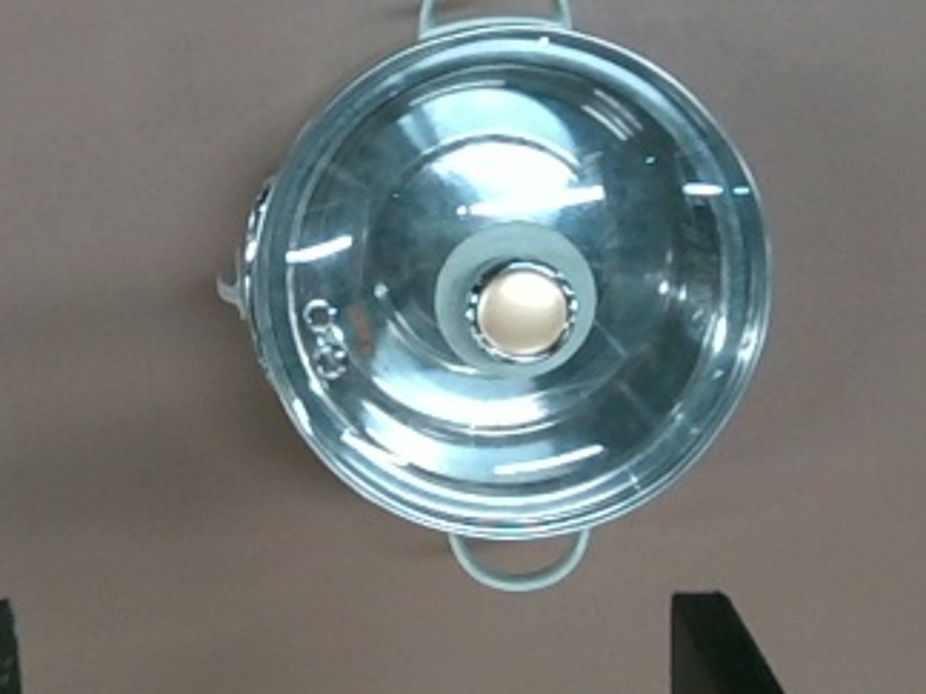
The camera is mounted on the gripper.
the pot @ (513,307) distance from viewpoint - 18 in.
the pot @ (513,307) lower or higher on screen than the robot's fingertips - Higher.
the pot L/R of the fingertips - Right.
